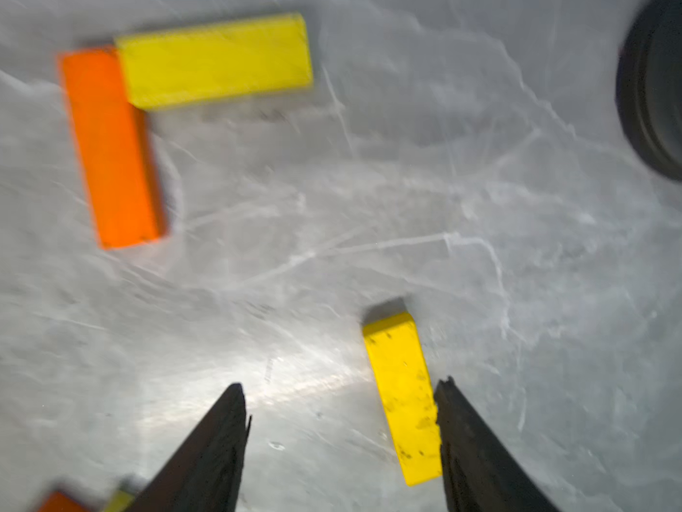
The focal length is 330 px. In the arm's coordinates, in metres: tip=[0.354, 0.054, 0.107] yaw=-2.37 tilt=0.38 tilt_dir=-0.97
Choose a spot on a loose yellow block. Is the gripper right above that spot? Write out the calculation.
Loose yellow block: pixel (404, 396)
Going straight down, the gripper lands at: (333, 294)
Error right in the image ≈ 0.040 m
Error up in the image ≈ -0.052 m
Image right, in the arm's axes = (cos(yaw), sin(yaw)) = (cos(-2.37), sin(-2.37)) = (-0.717, -0.697)
Image up, in the arm's axes = (-sin(yaw), cos(yaw)) = (0.697, -0.717)
Move = error right × image right + error up × image up = 0.040 × (-0.717, -0.697) + (-0.052) × (0.697, -0.717) = (-0.065, 0.009) m
New position = tip + move = (0.354, 0.054) + (-0.065, 0.009) = (0.289, 0.063) m
Distance to move = √((-0.065)² + 0.009²) = 0.066 m
Lined up (within 0.02 m)? 0.066 ≥ 0.02, so no
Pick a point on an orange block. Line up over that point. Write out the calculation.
Orange block: pixel (110, 148)
Going straight down, the gripper lands at: (333, 294)
Error right in the image ≈ -0.111 m
Error up in the image ≈ 0.075 m
Image right, in the arm's axes = (cos(yaw), sin(yaw)) = (cos(-2.37), sin(-2.37)) = (-0.717, -0.697)
Image up, in the arm's axes = (-sin(yaw), cos(yaw)) = (0.697, -0.717)
Move = error right × image right + error up × image up = -0.111 × (-0.717, -0.697) + 0.075 × (0.697, -0.717) = (0.132, 0.024) m
New position = tip + move = (0.354, 0.054) + (0.132, 0.024) = (0.486, 0.078) m
Distance to move = √(0.132² + 0.024²) = 0.134 m
Lined up to begin with (within 0.02 m)? 0.134 ≥ 0.02, so no
